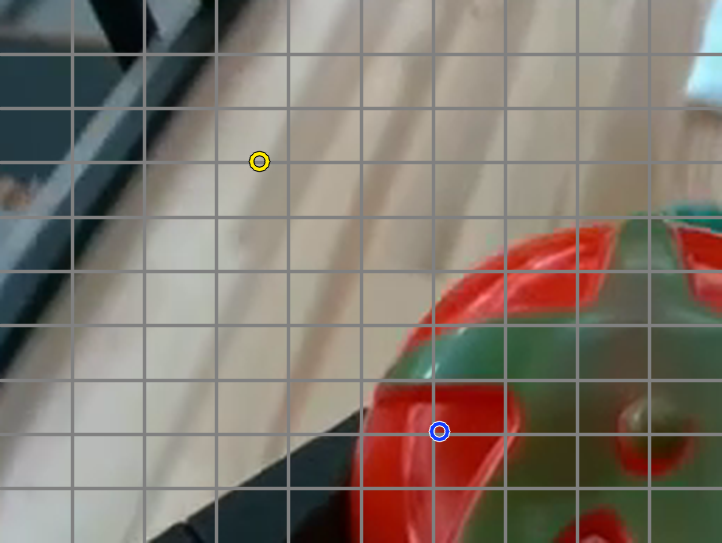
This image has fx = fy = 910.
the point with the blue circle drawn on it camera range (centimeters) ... 7.8
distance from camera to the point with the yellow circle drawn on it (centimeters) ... 51.3
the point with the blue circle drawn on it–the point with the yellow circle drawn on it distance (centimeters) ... 44.5
